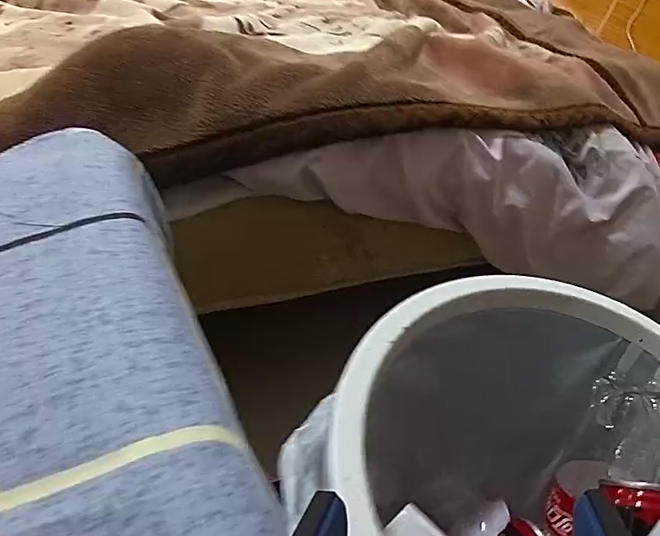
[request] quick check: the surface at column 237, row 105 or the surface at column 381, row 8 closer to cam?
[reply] The surface at column 237, row 105.
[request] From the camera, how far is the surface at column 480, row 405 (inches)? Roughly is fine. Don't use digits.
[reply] Eleven inches.
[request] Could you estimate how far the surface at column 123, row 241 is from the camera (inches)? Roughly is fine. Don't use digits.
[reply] Ten inches.
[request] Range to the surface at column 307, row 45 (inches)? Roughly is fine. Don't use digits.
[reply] Thirty-two inches.
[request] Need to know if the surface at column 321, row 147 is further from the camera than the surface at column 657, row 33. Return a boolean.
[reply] False
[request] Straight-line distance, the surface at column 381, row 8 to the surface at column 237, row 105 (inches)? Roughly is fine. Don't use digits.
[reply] Forty-five inches.
